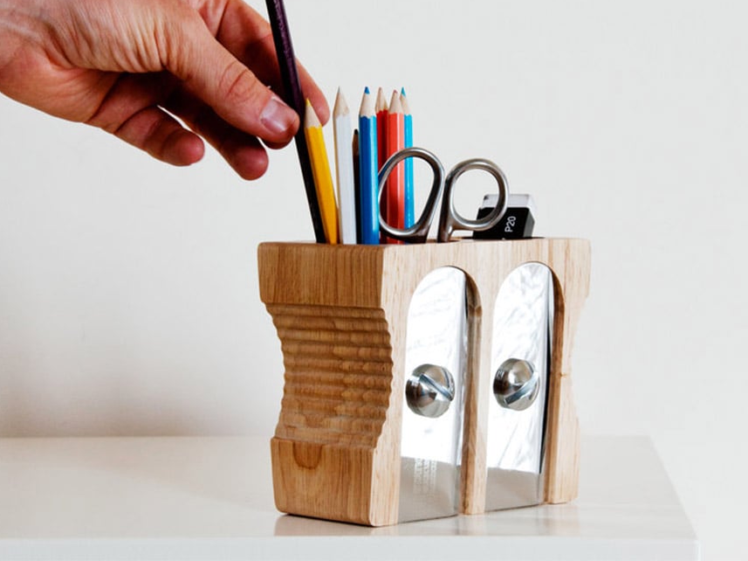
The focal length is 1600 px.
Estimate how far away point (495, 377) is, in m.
0.615
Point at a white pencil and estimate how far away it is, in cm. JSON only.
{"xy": [344, 171], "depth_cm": 58.5}
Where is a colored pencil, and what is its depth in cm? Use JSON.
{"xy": [291, 88], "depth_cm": 60.3}
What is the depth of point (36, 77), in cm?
64.2
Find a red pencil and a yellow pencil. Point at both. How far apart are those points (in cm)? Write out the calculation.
Red pencil: at (399, 169), depth ≈ 61.3 cm
Yellow pencil: at (320, 173), depth ≈ 59.2 cm
Offset in the image plane ≈ 3.0 cm
Depth offset = 61.3 − 59.2 = 2.1 cm
Distance = √(offset in the image plane² + depth offset²) = √(3.0² + 2.1²) = 3.7 cm
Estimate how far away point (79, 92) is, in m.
0.669
